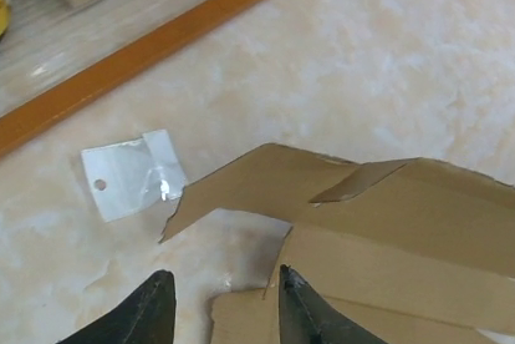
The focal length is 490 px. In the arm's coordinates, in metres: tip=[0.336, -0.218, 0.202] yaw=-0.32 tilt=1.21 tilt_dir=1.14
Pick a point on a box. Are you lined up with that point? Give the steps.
Box: pixel (427, 249)
Where the gripper would land if lowered vertically: (149, 334)
Gap right in the image ≈ 0.199 m
Gap up in the image ≈ 0.063 m
Image right, in the arm's axes = (cos(yaw), sin(yaw)) = (cos(-0.32), sin(-0.32)) = (0.949, -0.315)
Image up, in the arm's axes = (-sin(yaw), cos(yaw)) = (0.315, 0.949)
Move = gap right × image right + gap up × image up = 0.199 × (0.949, -0.315) + 0.063 × (0.315, 0.949) = (0.209, -0.003) m
New position = tip + move = (0.336, -0.218) + (0.209, -0.003) = (0.545, -0.221) m
Length of the move = √(0.209² + (-0.003)²) = 0.209 m
Lined up (within 0.02 m)? 0.209 ≥ 0.02, so no
